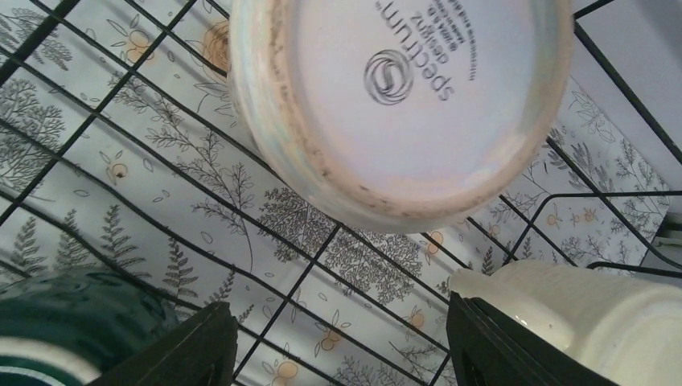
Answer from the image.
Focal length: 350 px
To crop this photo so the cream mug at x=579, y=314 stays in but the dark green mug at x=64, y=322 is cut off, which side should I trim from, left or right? Left
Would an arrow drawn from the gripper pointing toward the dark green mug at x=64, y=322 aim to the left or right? Left
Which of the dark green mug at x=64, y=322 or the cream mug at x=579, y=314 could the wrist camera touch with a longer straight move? The cream mug
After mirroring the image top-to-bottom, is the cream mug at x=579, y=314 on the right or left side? Right
